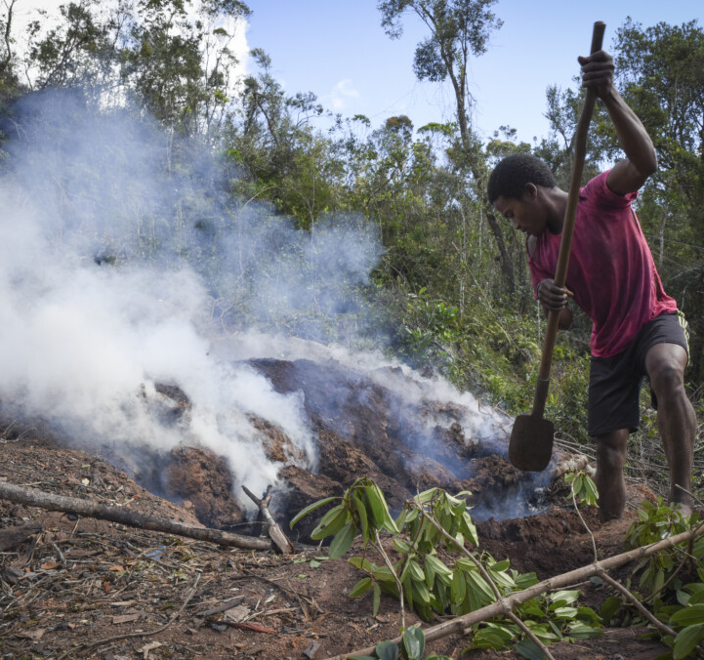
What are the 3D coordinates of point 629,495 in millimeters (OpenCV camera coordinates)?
(1741, 1039, 3518)

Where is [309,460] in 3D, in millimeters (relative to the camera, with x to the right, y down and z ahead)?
(-332, 1007, 4323)

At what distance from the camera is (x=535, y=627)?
5.18ft

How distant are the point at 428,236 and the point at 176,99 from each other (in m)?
6.10

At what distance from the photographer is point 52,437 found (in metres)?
3.44

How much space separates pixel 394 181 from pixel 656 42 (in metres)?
5.98

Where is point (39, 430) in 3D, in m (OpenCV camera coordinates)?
(-1.95, 0.62, 3.49)

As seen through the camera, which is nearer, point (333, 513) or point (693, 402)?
point (333, 513)

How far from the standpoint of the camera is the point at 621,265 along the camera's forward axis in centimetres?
236

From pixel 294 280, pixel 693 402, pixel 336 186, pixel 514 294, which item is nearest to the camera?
pixel 693 402

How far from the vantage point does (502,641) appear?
1.44 metres

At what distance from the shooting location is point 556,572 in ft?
7.95

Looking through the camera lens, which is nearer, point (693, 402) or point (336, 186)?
point (693, 402)

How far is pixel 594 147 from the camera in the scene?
11.9 m

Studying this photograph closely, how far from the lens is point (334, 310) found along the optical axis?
26.2 ft

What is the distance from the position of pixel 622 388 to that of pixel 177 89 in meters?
12.0

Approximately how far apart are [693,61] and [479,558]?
1236 cm

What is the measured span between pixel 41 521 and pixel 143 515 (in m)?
0.55

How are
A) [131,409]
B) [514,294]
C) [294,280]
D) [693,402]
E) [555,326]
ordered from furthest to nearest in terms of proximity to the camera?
[514,294], [294,280], [693,402], [131,409], [555,326]

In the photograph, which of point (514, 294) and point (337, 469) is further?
point (514, 294)

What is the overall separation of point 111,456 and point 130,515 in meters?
1.28

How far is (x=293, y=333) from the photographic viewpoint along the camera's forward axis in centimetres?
721

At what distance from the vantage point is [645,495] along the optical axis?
3.53 meters
